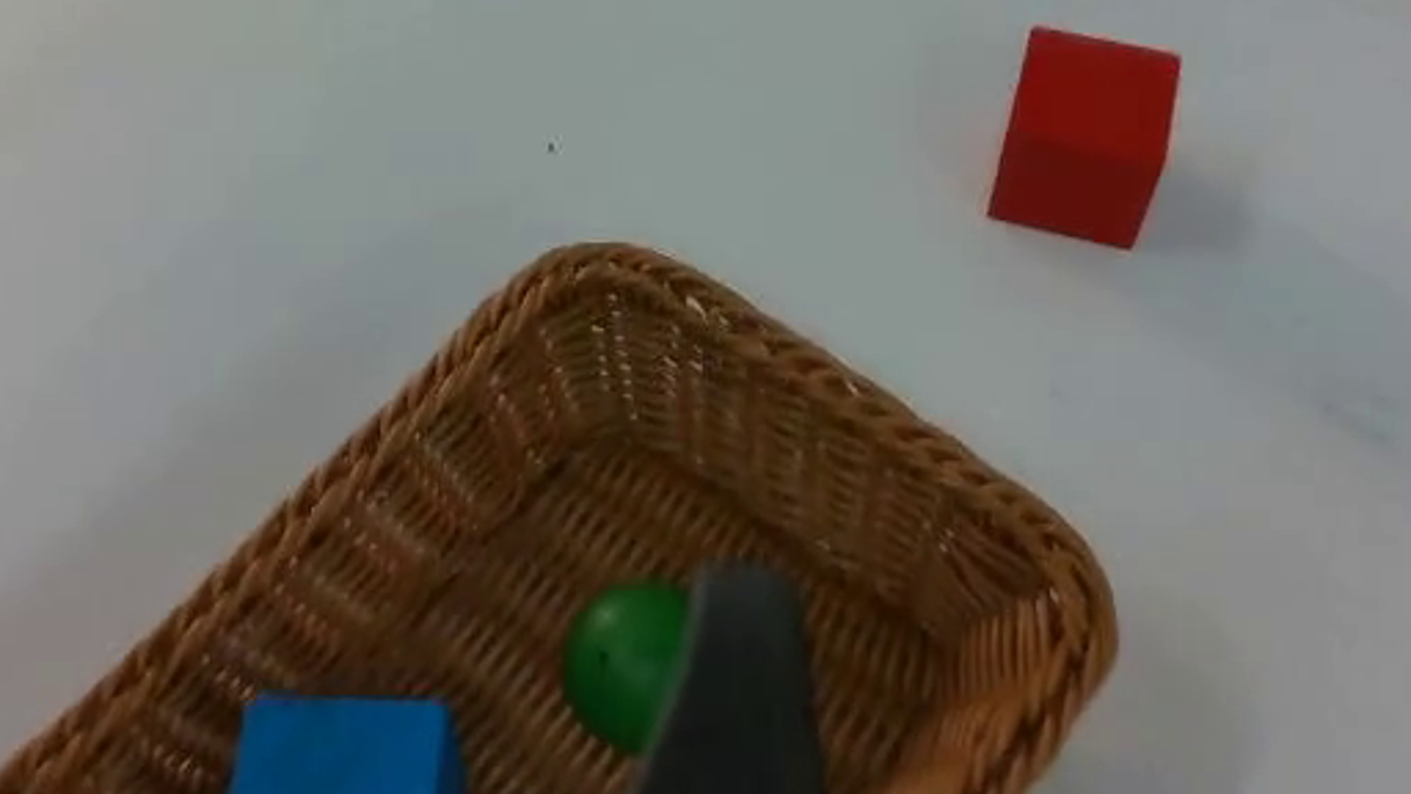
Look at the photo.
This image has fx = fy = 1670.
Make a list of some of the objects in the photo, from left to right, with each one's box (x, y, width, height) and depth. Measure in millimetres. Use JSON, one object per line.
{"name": "green ball", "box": [565, 582, 124, 171], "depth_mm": 434}
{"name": "red cube", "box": [989, 28, 191, 220], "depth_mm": 538}

